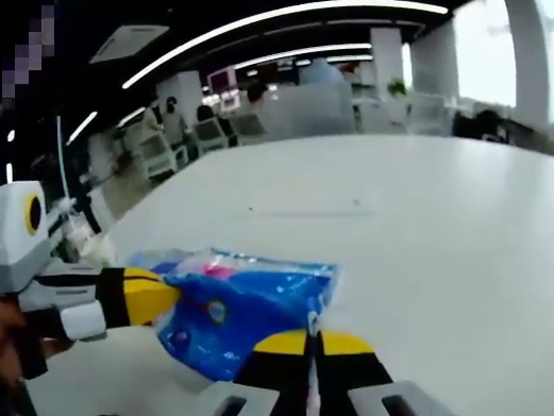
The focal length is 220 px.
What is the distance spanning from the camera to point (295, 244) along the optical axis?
0.315 metres

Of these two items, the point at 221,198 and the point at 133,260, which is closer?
the point at 133,260

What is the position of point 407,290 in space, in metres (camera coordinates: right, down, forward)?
(0.137, 0.087, 0.198)

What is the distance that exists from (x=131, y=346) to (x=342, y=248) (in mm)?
313

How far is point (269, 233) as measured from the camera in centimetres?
35.2

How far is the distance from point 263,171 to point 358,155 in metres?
0.270

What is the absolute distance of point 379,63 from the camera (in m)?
3.991

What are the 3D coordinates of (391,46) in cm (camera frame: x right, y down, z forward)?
(237.8, -380.6, 367.0)

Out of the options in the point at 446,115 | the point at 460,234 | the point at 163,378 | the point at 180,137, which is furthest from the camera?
the point at 180,137

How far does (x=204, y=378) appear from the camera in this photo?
16.3cm

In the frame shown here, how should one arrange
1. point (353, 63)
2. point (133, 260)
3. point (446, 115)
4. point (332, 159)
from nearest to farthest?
1. point (133, 260)
2. point (332, 159)
3. point (446, 115)
4. point (353, 63)

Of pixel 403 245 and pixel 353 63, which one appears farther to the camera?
pixel 353 63

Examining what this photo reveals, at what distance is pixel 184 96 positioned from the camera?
15.444 ft

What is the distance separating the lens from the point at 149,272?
15.8cm

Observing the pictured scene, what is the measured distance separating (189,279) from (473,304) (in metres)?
0.270

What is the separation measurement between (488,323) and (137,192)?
15.279ft

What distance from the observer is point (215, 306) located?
5.64 inches

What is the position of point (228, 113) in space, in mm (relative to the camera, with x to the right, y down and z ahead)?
(-774, -1440, 3181)

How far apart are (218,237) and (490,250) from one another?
1.394 feet

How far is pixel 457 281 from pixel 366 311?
117 millimetres

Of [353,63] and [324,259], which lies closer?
[324,259]

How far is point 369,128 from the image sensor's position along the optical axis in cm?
251.0

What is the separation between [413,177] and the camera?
424 mm
